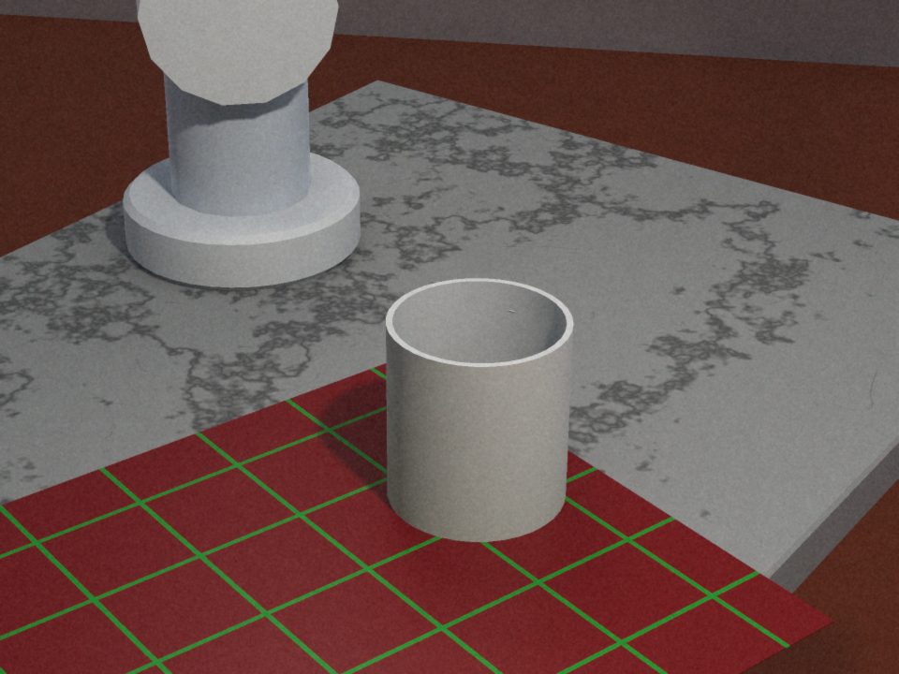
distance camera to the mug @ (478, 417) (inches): 32.1
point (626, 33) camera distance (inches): 159.8
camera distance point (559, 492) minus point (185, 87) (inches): -5.8
